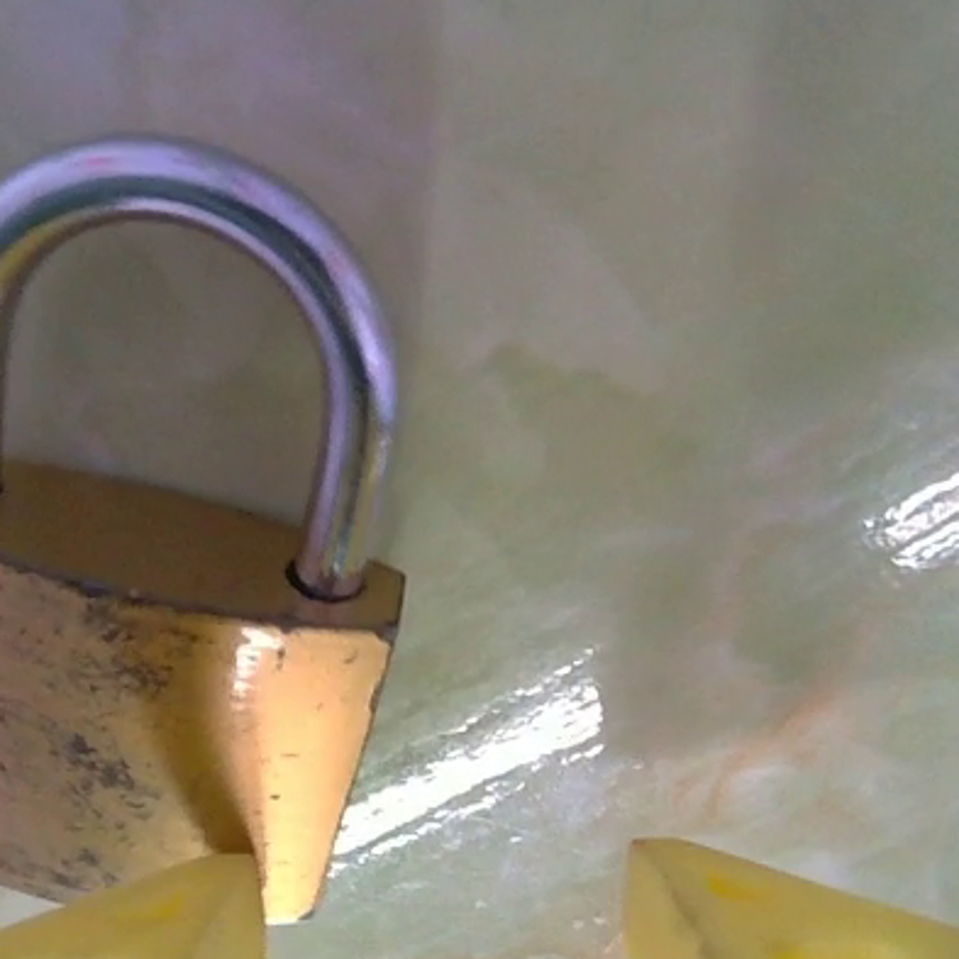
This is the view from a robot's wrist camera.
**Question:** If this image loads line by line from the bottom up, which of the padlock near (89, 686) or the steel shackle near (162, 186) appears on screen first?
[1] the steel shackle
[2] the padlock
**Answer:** 2

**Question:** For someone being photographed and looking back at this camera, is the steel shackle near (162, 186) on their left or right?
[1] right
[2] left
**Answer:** 1

